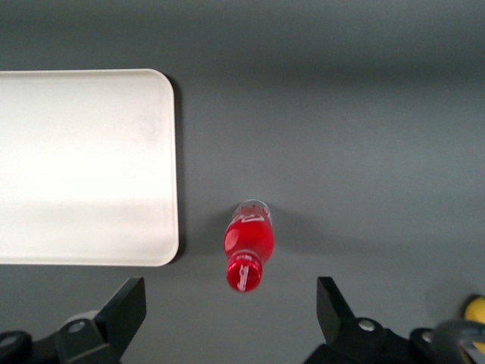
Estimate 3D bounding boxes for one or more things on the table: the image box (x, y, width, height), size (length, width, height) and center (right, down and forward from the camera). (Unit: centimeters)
- red soda bottle: [224, 199, 50, 93]; [4.5, 4.0, 18.1]; [0.8, 5.0, 31.2] cm

